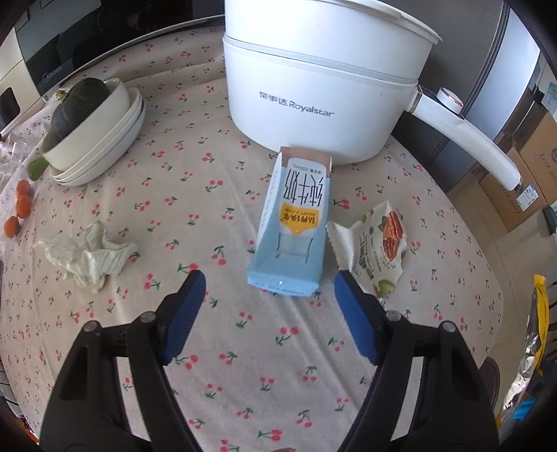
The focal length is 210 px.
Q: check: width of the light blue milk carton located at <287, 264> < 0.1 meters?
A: Yes
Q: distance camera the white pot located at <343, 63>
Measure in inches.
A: 4.6 inches.
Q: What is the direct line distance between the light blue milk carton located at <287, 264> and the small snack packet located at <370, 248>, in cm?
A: About 8.6 centimeters apart.
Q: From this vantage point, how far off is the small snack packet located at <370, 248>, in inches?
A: It's about 6.7 inches away.
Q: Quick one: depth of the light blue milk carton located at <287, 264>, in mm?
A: Somewhere near 130 millimeters.
